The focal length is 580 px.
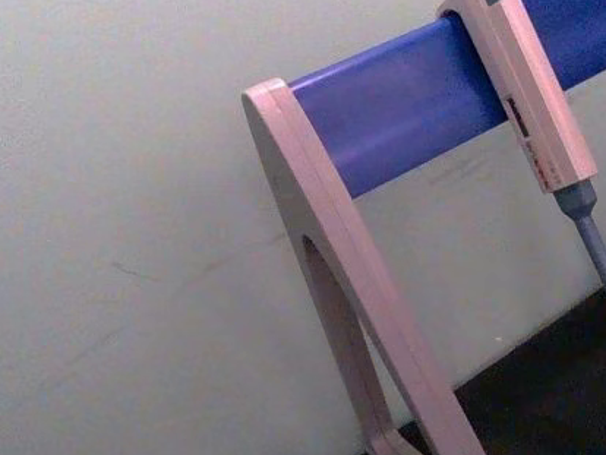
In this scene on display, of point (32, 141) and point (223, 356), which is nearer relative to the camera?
point (32, 141)

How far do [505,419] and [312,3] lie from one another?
29.2 cm

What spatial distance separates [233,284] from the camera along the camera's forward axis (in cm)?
39.3

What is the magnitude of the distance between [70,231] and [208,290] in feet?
0.306

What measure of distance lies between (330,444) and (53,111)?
11.75 inches

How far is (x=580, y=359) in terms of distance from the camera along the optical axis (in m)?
0.370

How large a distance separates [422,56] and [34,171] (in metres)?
0.241

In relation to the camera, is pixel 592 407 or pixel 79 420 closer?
pixel 592 407

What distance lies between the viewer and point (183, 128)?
1.201ft

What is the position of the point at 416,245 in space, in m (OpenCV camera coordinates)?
(0.084, 0.013, 0.423)

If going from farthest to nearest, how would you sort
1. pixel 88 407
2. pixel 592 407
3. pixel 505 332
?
pixel 505 332 → pixel 88 407 → pixel 592 407

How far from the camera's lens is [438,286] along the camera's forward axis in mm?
431

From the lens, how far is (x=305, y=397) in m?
0.422

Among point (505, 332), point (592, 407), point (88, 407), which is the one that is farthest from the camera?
point (505, 332)

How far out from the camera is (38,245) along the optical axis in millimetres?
355

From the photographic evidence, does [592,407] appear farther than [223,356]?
No

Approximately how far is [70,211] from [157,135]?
7.0 cm

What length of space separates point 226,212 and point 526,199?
234 mm

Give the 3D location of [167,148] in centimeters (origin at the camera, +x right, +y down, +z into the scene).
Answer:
(-8.5, -5.0, 36.6)

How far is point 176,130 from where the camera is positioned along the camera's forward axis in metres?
0.365

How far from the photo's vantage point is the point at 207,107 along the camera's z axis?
1.207ft

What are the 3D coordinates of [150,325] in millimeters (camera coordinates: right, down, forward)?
(-100, 64, 383)

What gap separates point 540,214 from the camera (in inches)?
17.67
